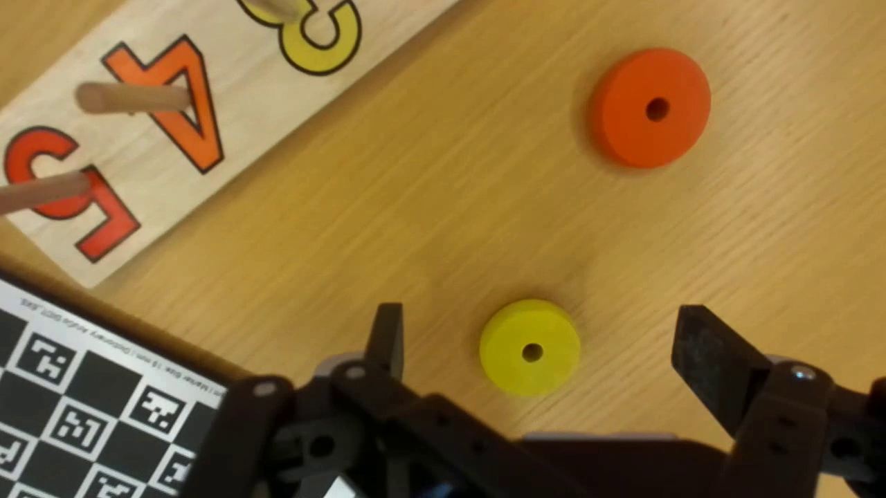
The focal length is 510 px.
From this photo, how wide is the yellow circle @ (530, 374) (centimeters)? 3.6 centimeters.
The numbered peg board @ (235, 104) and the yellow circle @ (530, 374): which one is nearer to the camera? The numbered peg board.
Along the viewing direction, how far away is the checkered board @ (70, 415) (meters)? 0.179 meters.
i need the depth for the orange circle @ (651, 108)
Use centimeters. 16.4 centimeters.
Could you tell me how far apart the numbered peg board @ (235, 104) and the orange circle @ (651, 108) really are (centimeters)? 12.9 centimeters.
